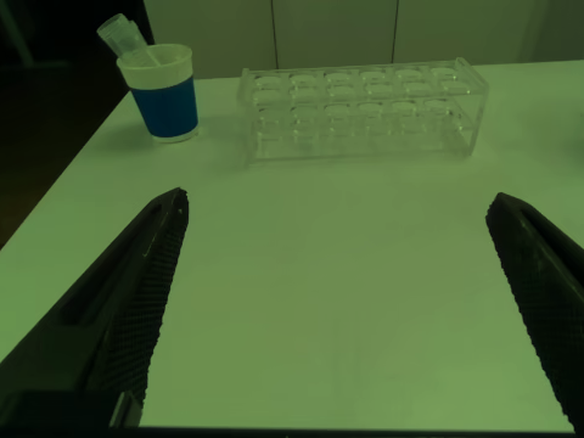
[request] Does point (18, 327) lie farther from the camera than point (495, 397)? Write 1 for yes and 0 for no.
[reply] 1
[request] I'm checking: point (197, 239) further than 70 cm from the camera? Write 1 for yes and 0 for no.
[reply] 0
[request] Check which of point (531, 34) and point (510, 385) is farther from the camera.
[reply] point (531, 34)
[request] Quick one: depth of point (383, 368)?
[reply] 23.6 cm
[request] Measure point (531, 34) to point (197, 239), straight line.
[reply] 112.2 cm
